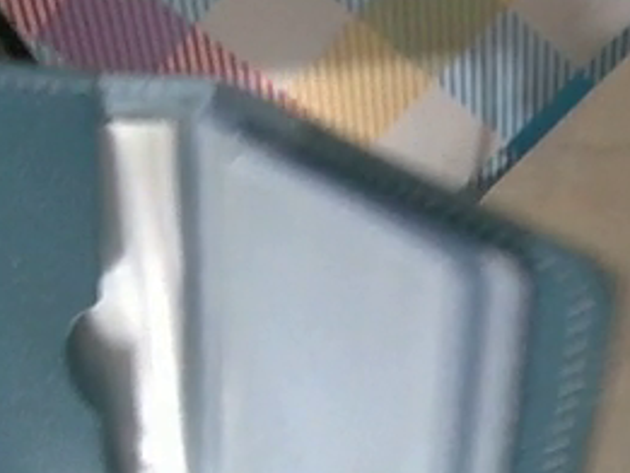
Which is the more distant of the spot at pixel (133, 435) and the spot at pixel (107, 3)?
The spot at pixel (107, 3).
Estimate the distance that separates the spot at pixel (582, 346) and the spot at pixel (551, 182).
57.2 cm.
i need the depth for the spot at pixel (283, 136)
15.7 cm.
